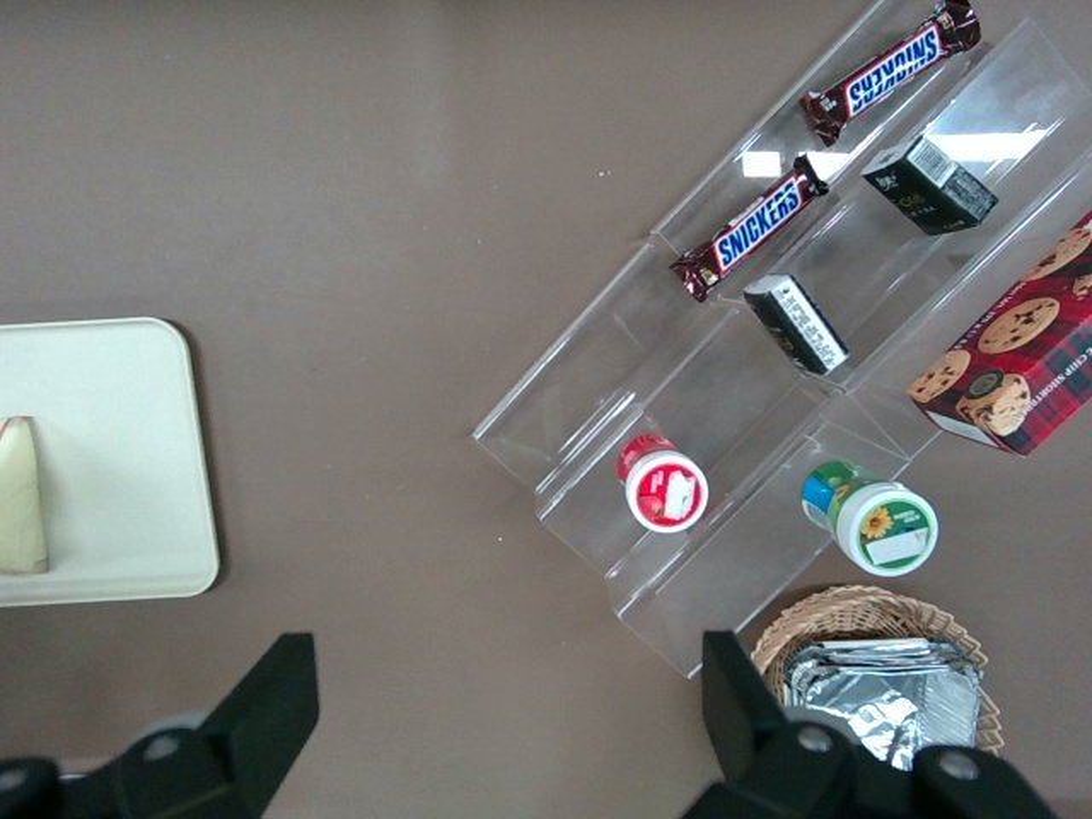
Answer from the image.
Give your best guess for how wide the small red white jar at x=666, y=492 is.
1.8 inches

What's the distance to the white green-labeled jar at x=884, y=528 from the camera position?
15.2 inches

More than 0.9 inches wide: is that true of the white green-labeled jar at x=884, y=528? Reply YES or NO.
YES

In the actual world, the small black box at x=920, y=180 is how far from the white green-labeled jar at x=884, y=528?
8.9 inches

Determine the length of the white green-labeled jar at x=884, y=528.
3.4 inches

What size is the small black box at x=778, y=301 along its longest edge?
3.0 inches

